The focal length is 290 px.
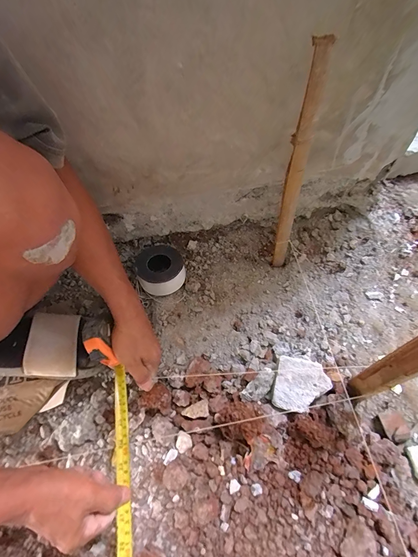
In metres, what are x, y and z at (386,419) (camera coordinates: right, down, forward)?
(0.258, 0.206, 0.417)

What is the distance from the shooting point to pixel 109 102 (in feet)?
1.13

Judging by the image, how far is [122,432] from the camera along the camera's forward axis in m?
0.38

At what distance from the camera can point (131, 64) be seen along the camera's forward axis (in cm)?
31.8

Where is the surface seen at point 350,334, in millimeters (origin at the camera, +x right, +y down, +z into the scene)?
(246, 98, 498)

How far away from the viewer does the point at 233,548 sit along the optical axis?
0.36 metres

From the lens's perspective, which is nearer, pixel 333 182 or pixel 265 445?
pixel 265 445

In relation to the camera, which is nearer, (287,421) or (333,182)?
(287,421)

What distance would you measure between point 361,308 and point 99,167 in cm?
49.0

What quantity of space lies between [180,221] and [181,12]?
11.75 inches

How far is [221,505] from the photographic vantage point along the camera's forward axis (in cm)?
38.2

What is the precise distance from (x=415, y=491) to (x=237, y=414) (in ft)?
0.85

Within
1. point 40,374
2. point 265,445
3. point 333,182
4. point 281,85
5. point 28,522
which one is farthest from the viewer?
point 333,182

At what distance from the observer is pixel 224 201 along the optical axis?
51.6cm

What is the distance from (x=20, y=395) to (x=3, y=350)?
0.09 m

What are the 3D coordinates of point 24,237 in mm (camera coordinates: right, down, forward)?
(-127, -28, 198)

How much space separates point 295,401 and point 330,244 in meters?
0.31

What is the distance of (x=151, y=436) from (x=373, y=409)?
34.2 centimetres

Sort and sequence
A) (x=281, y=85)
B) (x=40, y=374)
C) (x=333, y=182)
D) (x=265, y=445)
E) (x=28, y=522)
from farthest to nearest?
(x=333, y=182)
(x=40, y=374)
(x=265, y=445)
(x=281, y=85)
(x=28, y=522)

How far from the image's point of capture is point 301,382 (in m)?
0.42

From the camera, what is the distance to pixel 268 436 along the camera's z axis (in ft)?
1.31

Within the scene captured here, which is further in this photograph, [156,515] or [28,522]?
[156,515]

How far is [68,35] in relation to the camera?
287mm
